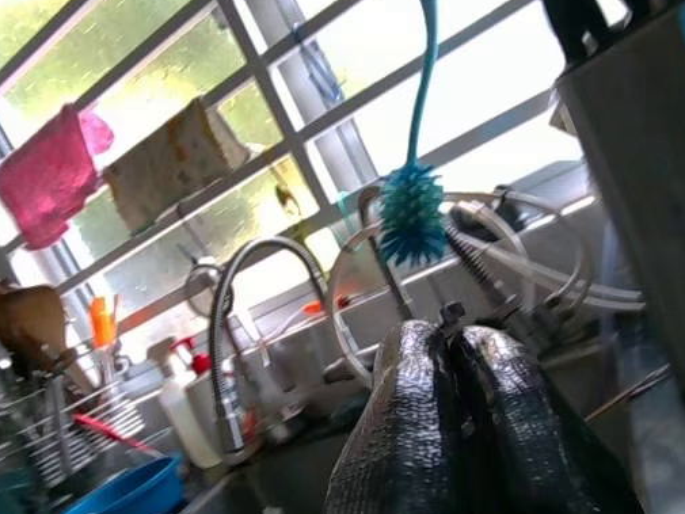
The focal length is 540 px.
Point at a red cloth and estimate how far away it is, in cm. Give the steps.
Position in the image: (44, 183)
Opposite edges: (24, 144), (83, 202)
Apparent span = √((83 − 24)² + (202 − 144)²) = 83 px
Physical span ≈ 12.8 cm
Distance = focal length × physical span ÷ apparent span = 540 × 12.8 ÷ 83 = 83.3 cm
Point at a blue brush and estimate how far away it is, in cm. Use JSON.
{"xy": [414, 238], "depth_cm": 46.2}
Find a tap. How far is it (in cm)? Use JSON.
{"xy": [227, 414], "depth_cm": 56.0}
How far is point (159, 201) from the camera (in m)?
0.792
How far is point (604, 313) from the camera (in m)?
0.546
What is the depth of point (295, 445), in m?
0.743
